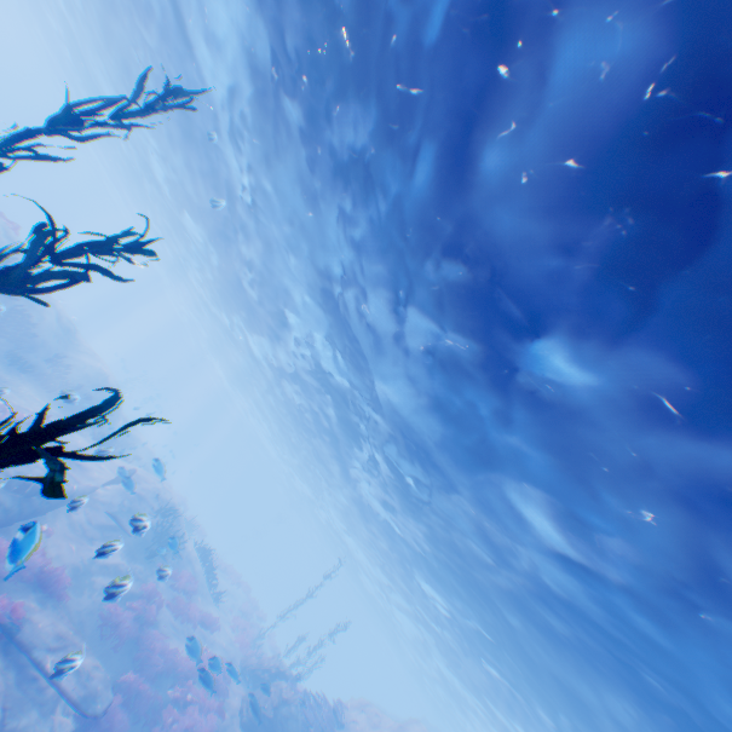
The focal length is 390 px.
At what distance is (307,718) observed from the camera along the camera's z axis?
17.0m

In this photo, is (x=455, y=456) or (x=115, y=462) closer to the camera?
(x=455, y=456)

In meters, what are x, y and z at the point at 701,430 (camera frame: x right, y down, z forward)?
(5.52, 1.06, 6.41)

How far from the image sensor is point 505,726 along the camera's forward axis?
84.3ft

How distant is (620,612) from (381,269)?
1149 cm

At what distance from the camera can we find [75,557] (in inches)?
530

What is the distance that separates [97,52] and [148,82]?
10.8 meters

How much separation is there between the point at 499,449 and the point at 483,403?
5.12 ft

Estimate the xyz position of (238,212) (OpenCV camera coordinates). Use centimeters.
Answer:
(-630, -761, 1925)

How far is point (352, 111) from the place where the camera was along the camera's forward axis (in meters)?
9.42

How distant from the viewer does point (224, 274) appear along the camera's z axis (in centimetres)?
2795

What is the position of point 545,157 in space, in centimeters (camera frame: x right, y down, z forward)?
(290, -338, 636)

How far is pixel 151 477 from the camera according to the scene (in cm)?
2087

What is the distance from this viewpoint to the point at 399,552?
25.9 m

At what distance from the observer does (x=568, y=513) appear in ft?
33.2

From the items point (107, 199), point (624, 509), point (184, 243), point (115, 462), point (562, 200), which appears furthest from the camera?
point (107, 199)

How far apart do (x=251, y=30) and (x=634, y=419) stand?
1400cm

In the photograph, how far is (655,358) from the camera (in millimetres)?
6459

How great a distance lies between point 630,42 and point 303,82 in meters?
8.22

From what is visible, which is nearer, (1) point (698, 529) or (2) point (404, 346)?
(1) point (698, 529)

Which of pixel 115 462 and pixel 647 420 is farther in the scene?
pixel 115 462

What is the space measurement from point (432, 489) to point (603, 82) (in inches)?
566

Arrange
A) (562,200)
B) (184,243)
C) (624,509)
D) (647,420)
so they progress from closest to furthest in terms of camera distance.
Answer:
1. (562,200)
2. (647,420)
3. (624,509)
4. (184,243)
